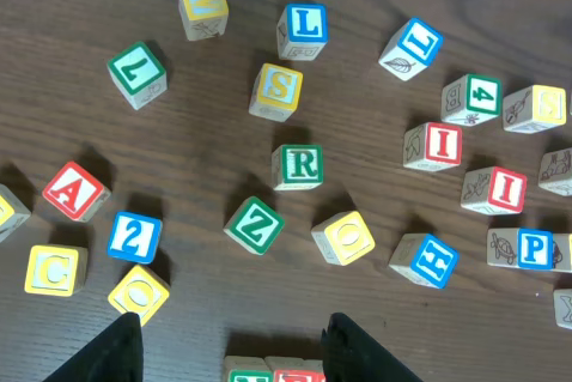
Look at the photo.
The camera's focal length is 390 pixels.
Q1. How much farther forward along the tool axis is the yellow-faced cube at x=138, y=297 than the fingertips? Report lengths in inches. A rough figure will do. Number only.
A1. 5

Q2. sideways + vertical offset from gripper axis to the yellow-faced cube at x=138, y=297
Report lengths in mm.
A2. left by 59 and down by 96

